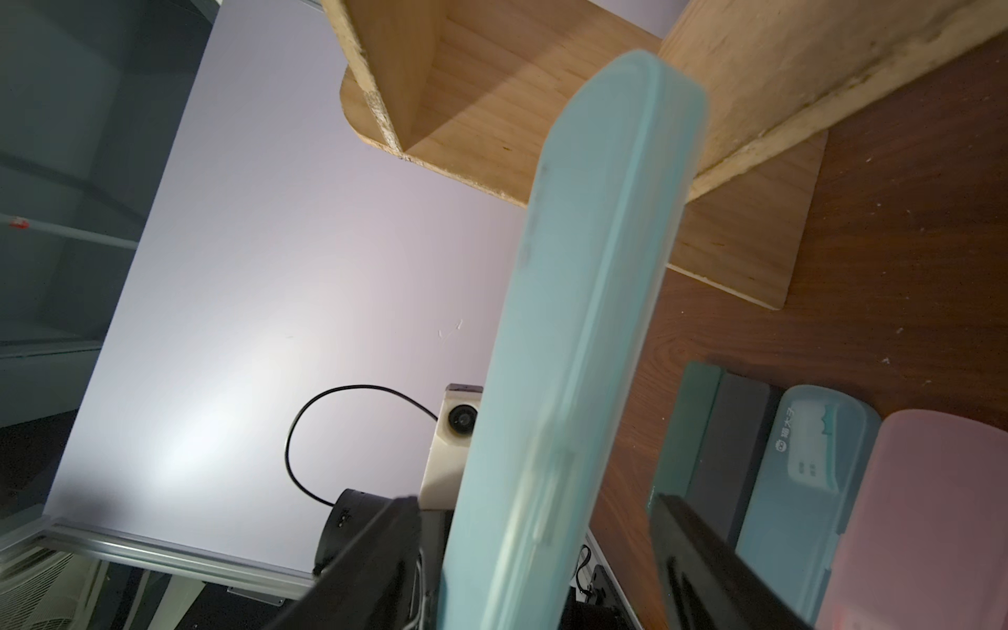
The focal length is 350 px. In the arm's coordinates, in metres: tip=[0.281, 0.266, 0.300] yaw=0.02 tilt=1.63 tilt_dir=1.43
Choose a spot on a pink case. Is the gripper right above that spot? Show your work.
Pink case: pixel (922, 549)
Where the gripper would land: (578, 534)
Error right in the picture ≈ -0.025 m (as if seen from straight overhead; perspective puts the point's pixel right of the landing spot)
Error up in the picture ≈ 0.090 m (as if seen from straight overhead; perspective puts the point's pixel below the landing spot)
Picture right, in the arm's axes = (cos(yaw), sin(yaw)) = (cos(0.02), sin(0.02)) = (1.000, 0.020)
Picture up, in the arm's axes = (-sin(yaw), cos(yaw)) = (-0.020, 1.000)
Move = error right × picture right + error up × picture up = -0.025 × (1.000, 0.020) + 0.090 × (-0.020, 1.000) = (-0.027, 0.089) m
New position = tip + move = (0.281, 0.266) + (-0.027, 0.089) = (0.254, 0.355) m
Length of the move = √((-0.027)² + 0.089²) = 0.093 m
Lined up (within 0.02 m)? 0.093 ≥ 0.02, so no
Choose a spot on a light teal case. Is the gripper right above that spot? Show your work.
Light teal case: pixel (824, 431)
Where the gripper would land: (578, 534)
Error right in the picture ≈ -0.004 m
Error up in the picture ≈ 0.175 m
Picture right, in the arm's axes = (cos(yaw), sin(yaw)) = (cos(0.02), sin(0.02)) = (1.000, 0.020)
Picture up, in the arm's axes = (-sin(yaw), cos(yaw)) = (-0.020, 1.000)
Move = error right × picture right + error up × picture up = -0.004 × (1.000, 0.020) + 0.175 × (-0.020, 1.000) = (-0.007, 0.175) m
New position = tip + move = (0.281, 0.266) + (-0.007, 0.175) = (0.274, 0.441) m
Length of the move = √((-0.007)² + 0.175²) = 0.175 m
Lined up (within 0.02 m)? 0.175 ≥ 0.02, so no
